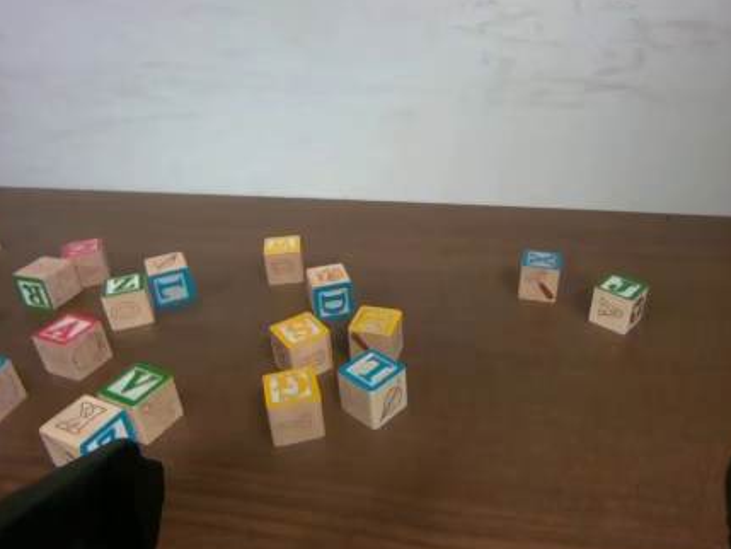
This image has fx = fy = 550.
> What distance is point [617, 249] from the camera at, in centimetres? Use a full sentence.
From the viewpoint of this photo, point [617, 249] is 51.5 cm away.
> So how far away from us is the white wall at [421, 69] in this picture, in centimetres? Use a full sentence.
The depth of the white wall at [421, 69] is 55.5 cm.
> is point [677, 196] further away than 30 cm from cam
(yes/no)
yes
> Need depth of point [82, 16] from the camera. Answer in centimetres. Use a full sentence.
Looking through the camera, point [82, 16] is about 59.6 cm away.
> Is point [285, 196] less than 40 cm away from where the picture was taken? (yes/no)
no
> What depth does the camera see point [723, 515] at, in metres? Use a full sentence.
Along the camera's viewing axis, point [723, 515] is 0.266 m out.
